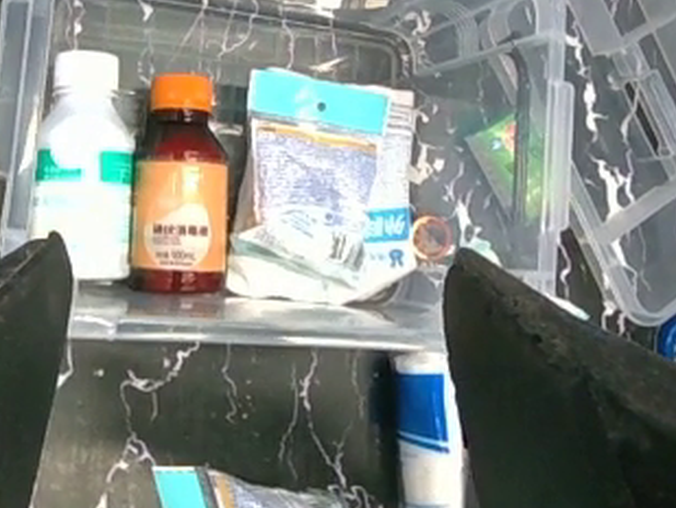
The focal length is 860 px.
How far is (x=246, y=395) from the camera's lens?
43.4 cm

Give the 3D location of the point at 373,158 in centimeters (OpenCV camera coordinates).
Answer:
(1.7, -4.8, 43.2)

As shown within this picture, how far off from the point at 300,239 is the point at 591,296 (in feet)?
0.652

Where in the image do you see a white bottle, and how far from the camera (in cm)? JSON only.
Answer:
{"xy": [86, 191], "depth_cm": 35.5}

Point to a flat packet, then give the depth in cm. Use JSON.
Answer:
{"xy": [322, 185], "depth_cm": 41.3}

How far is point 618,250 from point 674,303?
4.2 centimetres

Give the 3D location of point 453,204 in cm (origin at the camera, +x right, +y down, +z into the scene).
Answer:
(6.3, -2.8, 47.8)

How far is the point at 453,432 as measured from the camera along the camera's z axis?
1.458ft

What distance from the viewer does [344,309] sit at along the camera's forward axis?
0.422 meters

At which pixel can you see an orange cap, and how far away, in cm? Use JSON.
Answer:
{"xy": [182, 93], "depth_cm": 37.9}

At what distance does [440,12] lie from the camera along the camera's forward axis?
0.405 metres

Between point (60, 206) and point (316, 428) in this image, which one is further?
point (316, 428)

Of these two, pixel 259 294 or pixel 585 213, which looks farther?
pixel 585 213

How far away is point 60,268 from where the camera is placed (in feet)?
0.479

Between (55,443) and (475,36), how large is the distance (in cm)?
27.3

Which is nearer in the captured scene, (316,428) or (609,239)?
(316,428)

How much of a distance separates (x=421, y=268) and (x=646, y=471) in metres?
0.390

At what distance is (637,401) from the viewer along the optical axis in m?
0.085

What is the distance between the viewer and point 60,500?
400mm

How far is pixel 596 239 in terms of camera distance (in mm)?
502
